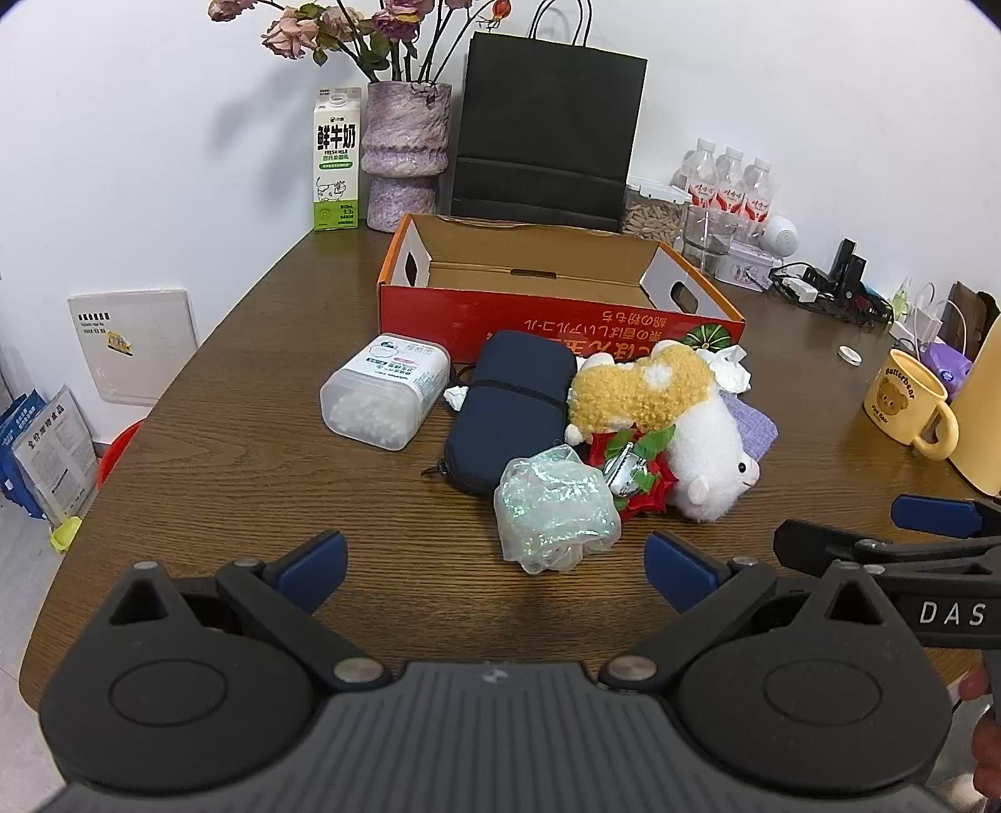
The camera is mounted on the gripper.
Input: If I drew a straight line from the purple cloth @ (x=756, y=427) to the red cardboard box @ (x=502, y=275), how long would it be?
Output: 36.0 cm.
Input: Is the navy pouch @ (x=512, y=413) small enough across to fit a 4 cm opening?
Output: No.
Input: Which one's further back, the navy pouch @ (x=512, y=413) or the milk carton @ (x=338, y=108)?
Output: The milk carton.
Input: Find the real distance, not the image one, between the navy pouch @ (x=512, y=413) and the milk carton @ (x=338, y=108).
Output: 57.8 cm.
